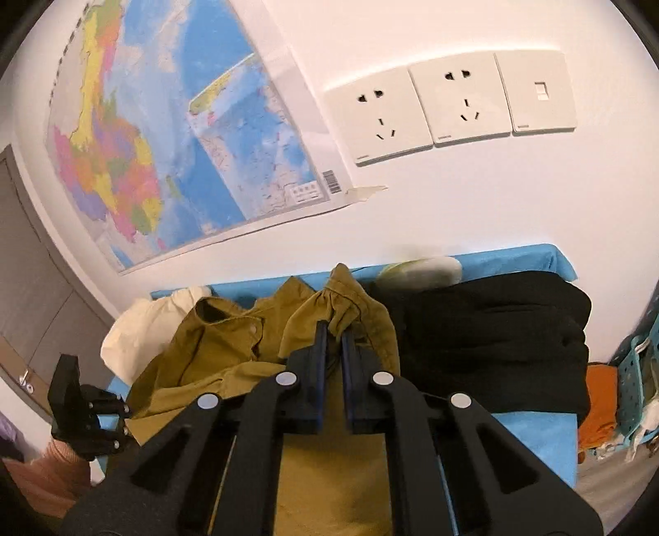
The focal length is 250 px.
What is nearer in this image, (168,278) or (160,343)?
(160,343)

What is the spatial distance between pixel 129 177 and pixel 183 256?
20.7cm

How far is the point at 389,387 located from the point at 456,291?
0.755 feet

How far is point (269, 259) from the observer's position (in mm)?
402

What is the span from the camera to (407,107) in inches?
7.45

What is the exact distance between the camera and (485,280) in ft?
0.842

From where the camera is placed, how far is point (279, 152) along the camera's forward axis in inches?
10.35

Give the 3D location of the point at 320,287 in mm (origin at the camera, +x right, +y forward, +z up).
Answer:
(-14, 377, -26)

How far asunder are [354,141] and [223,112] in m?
0.160

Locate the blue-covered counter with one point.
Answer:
[536,429]

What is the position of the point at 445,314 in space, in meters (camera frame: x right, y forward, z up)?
(0.118, 0.238, -0.045)

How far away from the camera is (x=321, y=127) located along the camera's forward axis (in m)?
0.230

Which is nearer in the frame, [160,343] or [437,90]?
[437,90]

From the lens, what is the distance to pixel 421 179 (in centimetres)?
24.4

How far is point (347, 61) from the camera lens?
6.83 inches

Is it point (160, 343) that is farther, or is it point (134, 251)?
point (134, 251)

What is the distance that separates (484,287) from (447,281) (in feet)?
0.168

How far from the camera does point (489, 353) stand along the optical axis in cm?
17.2
